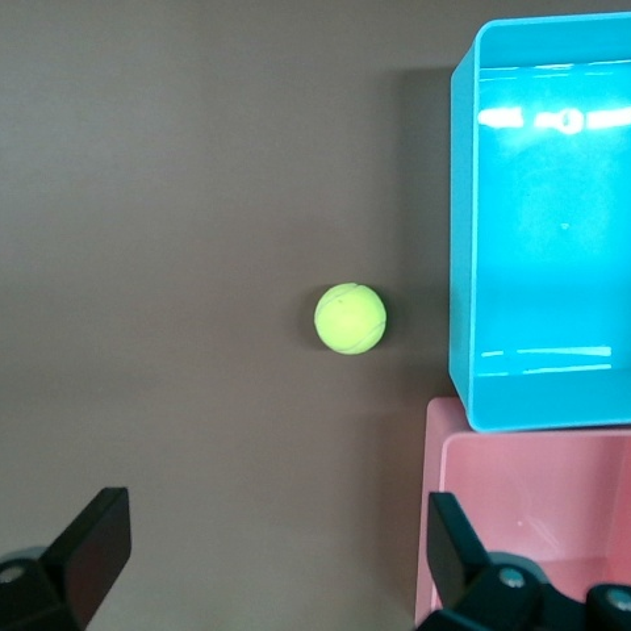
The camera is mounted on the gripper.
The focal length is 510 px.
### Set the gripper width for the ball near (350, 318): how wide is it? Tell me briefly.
A gripper closing on the ball near (350, 318) needs an opening of about 6.6 cm.

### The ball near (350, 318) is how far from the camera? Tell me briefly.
The z-distance from the camera to the ball near (350, 318) is 44.5 cm.

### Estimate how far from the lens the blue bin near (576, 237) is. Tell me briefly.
From the lens, the blue bin near (576, 237) is about 49.6 cm away.

